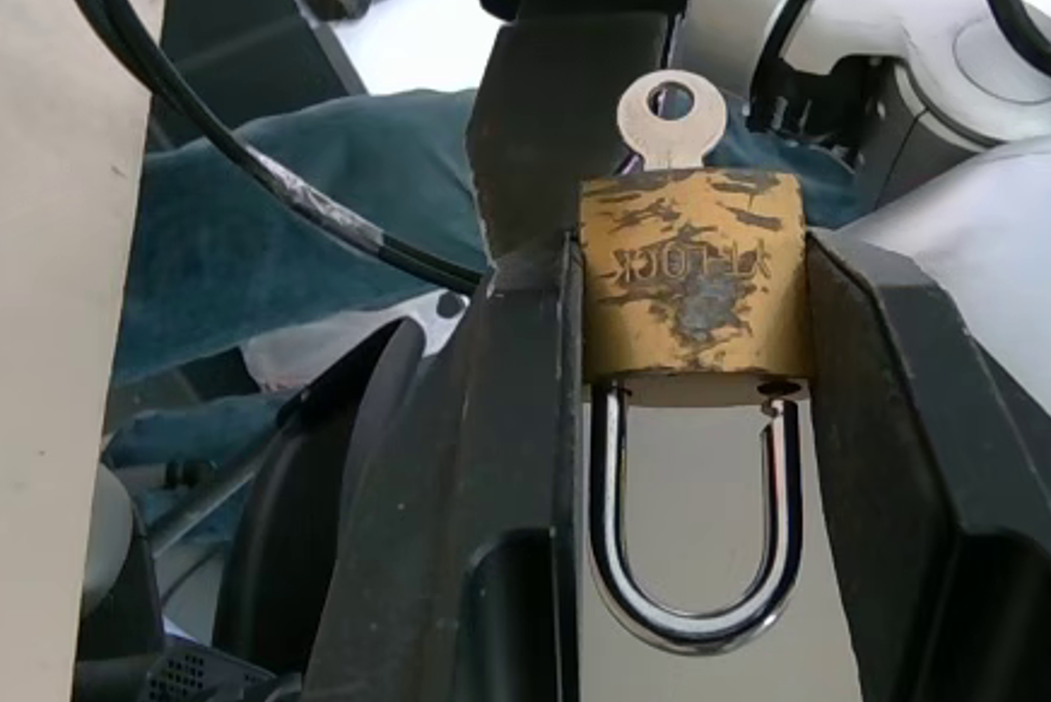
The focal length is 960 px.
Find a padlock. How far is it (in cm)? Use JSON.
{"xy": [693, 278], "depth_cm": 9.1}
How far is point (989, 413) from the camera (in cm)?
6.8
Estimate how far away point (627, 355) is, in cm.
8.8
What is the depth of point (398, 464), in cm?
6.7
